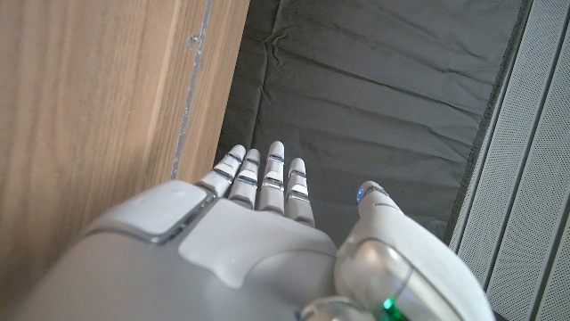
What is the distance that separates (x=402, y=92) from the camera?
629 millimetres

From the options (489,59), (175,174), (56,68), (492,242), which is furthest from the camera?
(492,242)

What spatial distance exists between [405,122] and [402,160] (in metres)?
0.11

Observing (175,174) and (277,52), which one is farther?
(277,52)

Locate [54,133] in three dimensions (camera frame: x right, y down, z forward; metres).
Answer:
(-0.129, -0.017, 0.109)

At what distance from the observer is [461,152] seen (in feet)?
2.24

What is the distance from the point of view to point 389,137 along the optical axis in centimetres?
64.3

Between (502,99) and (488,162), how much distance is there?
1.174 feet

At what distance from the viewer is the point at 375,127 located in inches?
24.93

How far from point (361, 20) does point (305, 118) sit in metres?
0.31

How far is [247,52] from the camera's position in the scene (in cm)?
56.2

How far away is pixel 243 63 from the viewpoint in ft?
1.85

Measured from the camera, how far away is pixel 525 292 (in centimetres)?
95.5

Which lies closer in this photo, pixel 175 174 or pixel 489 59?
pixel 175 174

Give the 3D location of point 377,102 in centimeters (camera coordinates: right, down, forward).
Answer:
(27.9, -18.7, 62.4)

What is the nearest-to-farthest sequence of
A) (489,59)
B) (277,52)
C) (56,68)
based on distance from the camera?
(56,68) < (277,52) < (489,59)

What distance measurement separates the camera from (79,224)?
0.463 ft

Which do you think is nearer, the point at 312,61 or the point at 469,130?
the point at 312,61

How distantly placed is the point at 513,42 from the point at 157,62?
1023 mm

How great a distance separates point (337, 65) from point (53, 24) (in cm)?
60.4

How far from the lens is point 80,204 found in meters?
0.14

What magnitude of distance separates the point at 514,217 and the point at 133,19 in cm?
162.1

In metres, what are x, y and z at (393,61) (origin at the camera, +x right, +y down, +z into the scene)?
(0.325, -0.302, 0.614)
